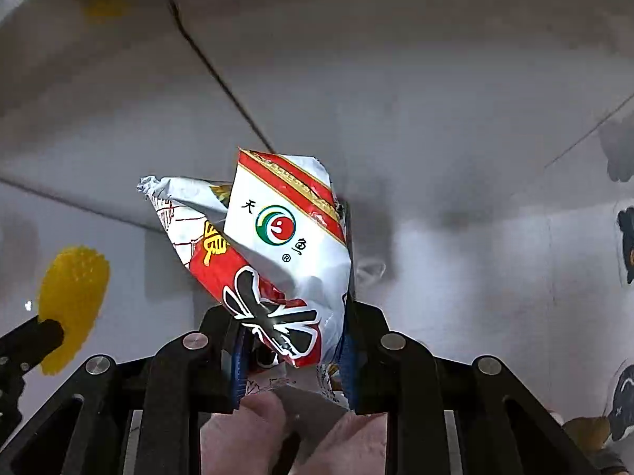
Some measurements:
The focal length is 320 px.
the crinkly snack wrapper grasp width - 0.041 m
depth to the crinkly snack wrapper - 0.086 m
